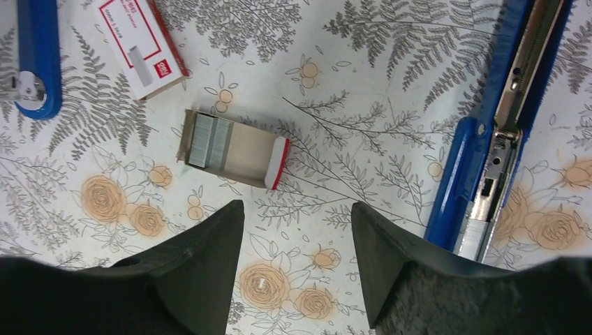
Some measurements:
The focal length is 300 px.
Operator: In this image, is the blue stapler located at x=492, y=132 less than 90 mm from the tips of the fingers?
Robot: nope
